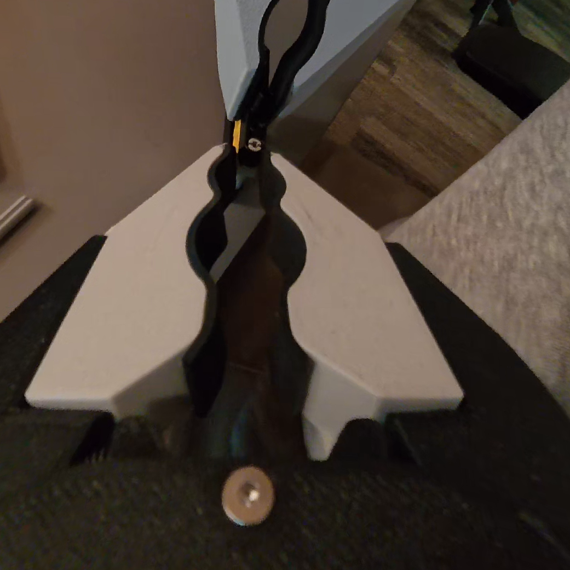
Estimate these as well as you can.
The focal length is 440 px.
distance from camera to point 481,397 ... 2.8 in
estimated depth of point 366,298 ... 3.3 in
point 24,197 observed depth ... 4.8 in
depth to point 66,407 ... 2.6 in
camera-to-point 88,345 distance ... 2.9 in
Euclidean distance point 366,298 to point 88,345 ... 1.9 in
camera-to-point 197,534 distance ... 2.1 in
